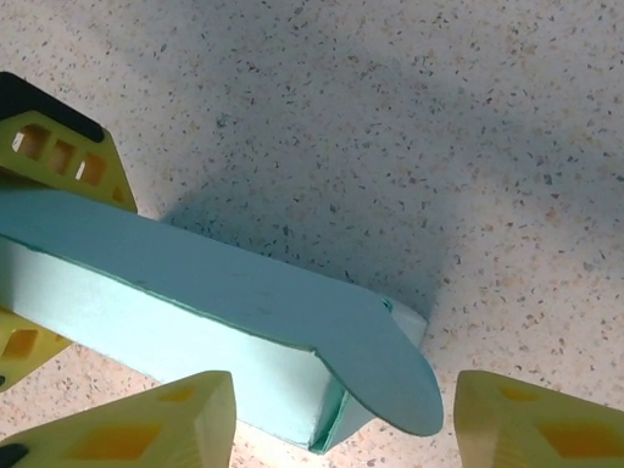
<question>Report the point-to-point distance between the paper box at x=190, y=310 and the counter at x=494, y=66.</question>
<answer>That's roughly 176 millimetres.</answer>
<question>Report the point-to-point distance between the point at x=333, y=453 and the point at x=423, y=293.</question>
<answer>That's roughly 85 millimetres.</answer>
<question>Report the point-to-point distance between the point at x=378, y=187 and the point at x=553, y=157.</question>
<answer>That's roughly 79 millimetres.</answer>
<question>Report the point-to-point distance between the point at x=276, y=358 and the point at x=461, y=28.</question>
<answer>That's roughly 182 millimetres.</answer>
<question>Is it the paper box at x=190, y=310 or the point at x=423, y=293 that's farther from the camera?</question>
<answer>The point at x=423, y=293 lies farther out.</answer>
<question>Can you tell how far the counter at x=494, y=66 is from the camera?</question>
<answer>213 millimetres.</answer>
